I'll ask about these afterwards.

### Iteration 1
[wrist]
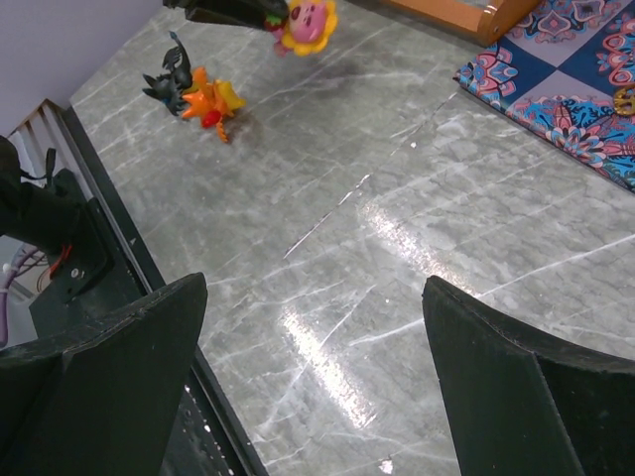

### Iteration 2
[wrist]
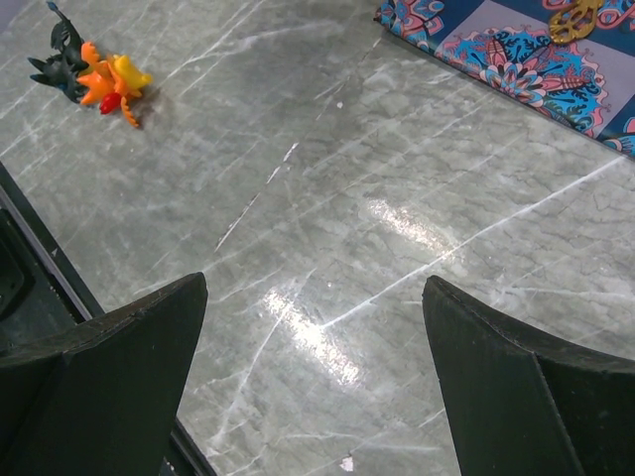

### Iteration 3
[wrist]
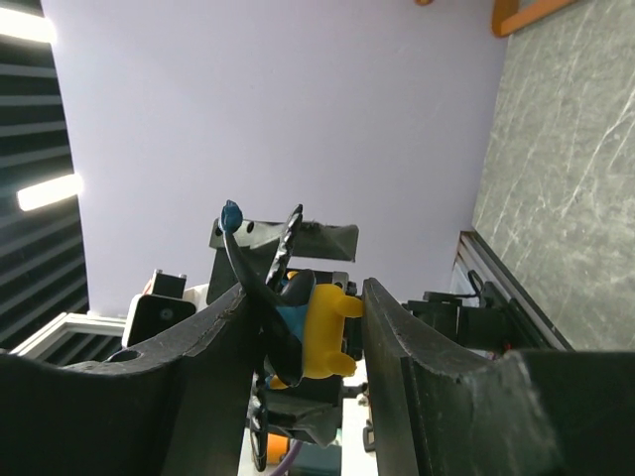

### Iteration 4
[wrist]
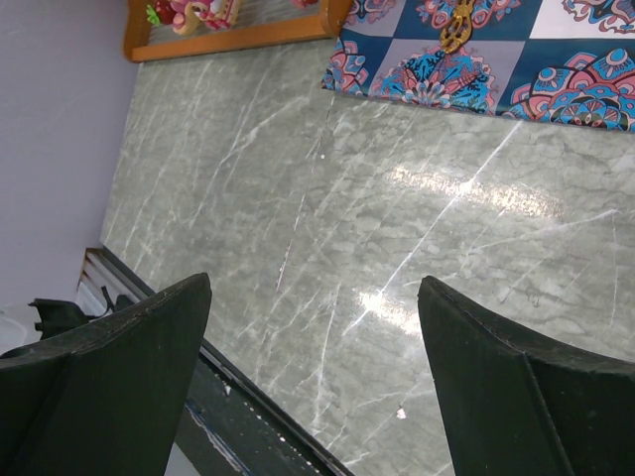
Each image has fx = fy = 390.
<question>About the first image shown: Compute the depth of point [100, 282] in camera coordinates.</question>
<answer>about 16 in</answer>
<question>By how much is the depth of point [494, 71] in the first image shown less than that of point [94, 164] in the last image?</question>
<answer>16 in</answer>
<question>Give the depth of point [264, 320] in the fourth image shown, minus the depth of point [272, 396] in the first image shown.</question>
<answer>5 in</answer>
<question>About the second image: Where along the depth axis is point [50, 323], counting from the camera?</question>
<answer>about 14 in</answer>
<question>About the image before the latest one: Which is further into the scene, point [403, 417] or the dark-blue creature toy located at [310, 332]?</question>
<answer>the dark-blue creature toy located at [310, 332]</answer>
